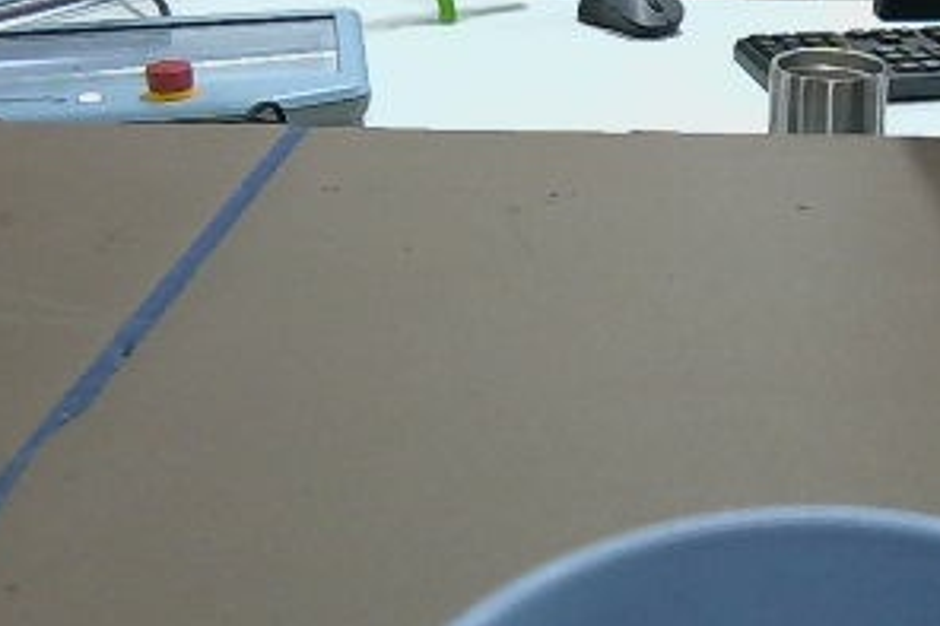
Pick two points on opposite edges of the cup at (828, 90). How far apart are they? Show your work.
True size ≈ 5.6 cm
Opposite edges: (770, 90), (887, 90)
Size in the image = 887 − 770 = 117 px
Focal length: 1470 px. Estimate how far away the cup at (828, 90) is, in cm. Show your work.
Distance = focal length × true size ÷ size in the image = 1470 × 5.6 ÷ 117 = 70.4 cm
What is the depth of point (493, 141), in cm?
65.6
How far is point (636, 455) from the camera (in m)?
0.408
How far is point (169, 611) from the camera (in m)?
0.341
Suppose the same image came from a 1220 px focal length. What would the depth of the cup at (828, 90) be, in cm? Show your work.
Distance = focal length × true size ÷ size in the image = 1220 × 5.6 ÷ 117 = 58.4 cm
